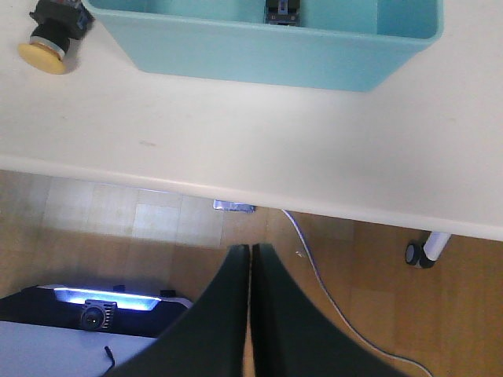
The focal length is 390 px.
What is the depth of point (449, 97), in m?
0.356
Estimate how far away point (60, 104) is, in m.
0.340
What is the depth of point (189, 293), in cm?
105.0
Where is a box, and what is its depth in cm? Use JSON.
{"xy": [259, 47], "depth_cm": 27.7}
